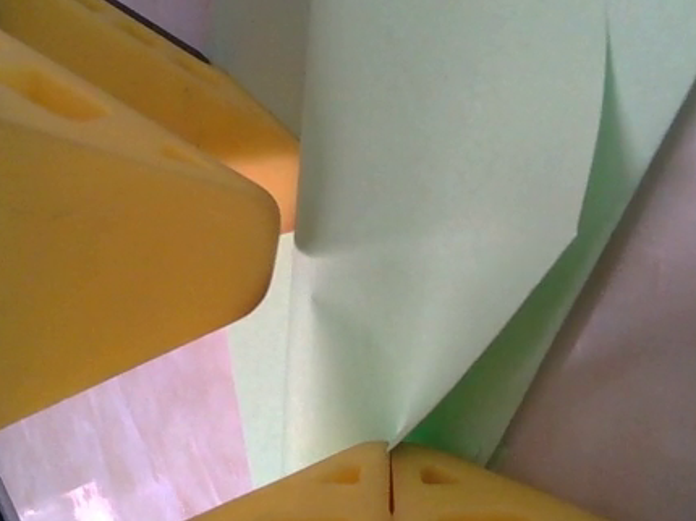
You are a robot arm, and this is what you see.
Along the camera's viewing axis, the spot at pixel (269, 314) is 4.9 in out.
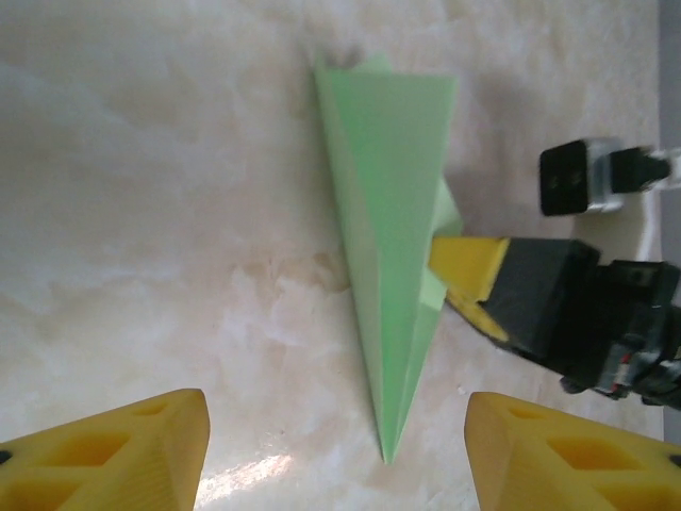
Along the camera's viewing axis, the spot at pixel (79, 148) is 5.5 in out.
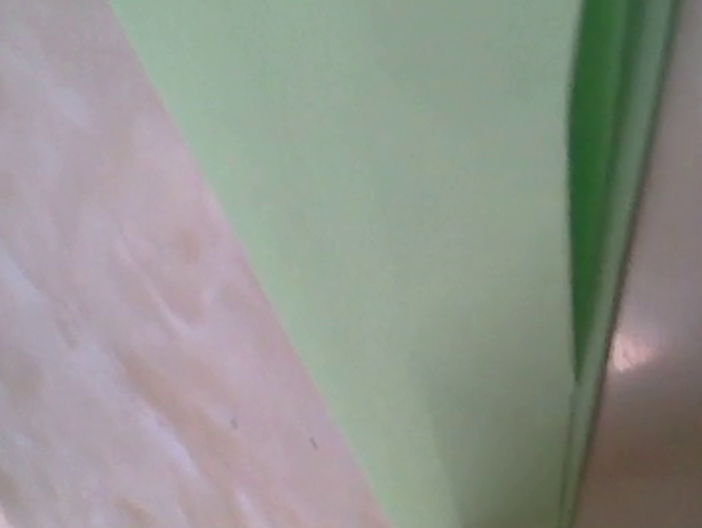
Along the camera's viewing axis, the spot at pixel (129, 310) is 5.0 in out.
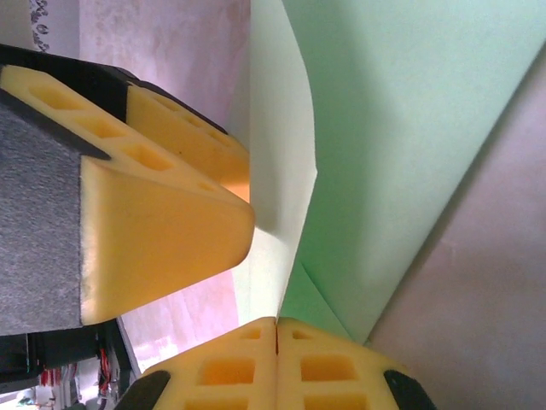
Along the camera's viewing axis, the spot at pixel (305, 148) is 3.8 in out.
